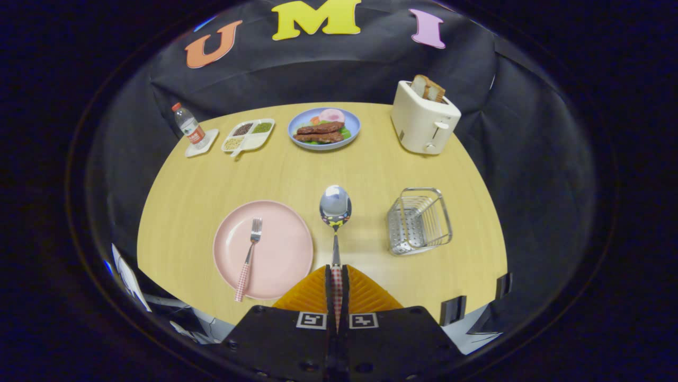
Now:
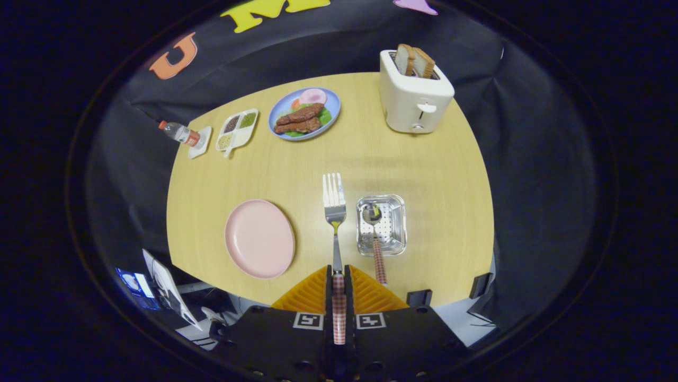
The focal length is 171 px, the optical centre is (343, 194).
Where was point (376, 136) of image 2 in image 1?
[392, 155]
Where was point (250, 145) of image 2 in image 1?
[263, 150]
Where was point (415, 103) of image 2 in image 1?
[432, 121]
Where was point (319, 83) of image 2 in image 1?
[337, 106]
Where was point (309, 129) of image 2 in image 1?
[333, 139]
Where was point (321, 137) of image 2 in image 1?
[341, 150]
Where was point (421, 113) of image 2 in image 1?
[435, 133]
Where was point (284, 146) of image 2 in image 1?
[301, 154]
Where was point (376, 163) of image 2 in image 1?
[394, 176]
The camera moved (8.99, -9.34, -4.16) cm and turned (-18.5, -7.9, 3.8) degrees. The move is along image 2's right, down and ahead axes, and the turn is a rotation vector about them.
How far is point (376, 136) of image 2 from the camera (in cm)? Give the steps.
Match in image 1: (392, 155)
Lens distortion: too large to triangulate
Depth by eye: about 38.6 cm
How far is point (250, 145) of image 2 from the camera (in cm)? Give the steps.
Match in image 1: (263, 150)
Lens distortion: too large to triangulate
Depth by eye: about 42.4 cm
